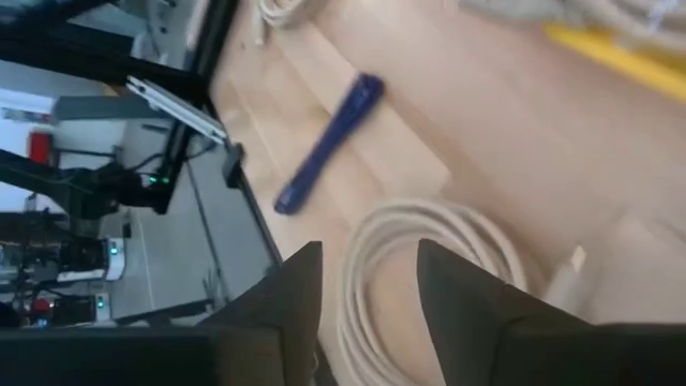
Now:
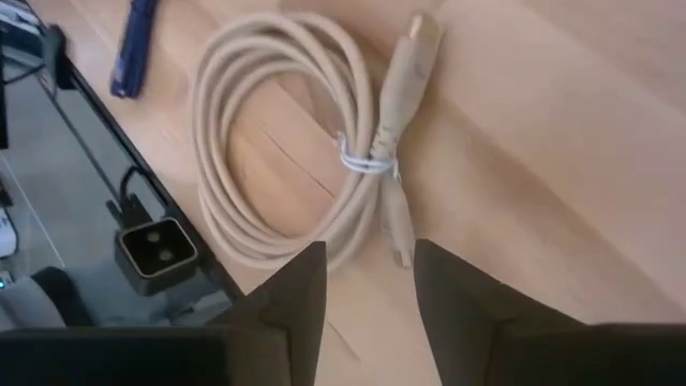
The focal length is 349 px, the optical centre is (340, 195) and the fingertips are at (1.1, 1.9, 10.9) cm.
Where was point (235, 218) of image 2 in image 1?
[371, 358]
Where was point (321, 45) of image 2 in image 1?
[478, 236]
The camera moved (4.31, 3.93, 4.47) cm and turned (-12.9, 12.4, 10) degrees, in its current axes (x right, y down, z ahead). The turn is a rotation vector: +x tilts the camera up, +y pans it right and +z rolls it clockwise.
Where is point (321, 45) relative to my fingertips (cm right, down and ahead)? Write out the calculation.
Same point in image 1: (478, 236)
Lens distortion: small
With the camera's turn undone = (478, 236) rotated by (12.9, -12.4, -10) degrees = (395, 140)
Disparity in y = 140 − 45 = 95 px
Pixels from centre = 140 − 195 = -55 px
Depth = (focal length × move down − pixels from centre × move ahead) / disparity = (349 × 3.93 − (-55) × 4.47) / 95 = (1371.57 − (-245.85)) / 95 = 1617.42 / 95 = 17.0 cm
Right of the camera = (x − centre x) × depth / focal length = (321 − 340) × 17.0 / 349 = -0.9 cm
Down from the camera = (y − centre y) × depth / focal length = (45 − 195) × 17.0 / 349 = -7.3 cm
From the fingertips = (right, down, depth) − fingertips = (-0.9, -7.3, 17.0) − (1.1, 1.9, 10.9) = (-2.0, -9.2, 6.1) cm
Between the fingers? no
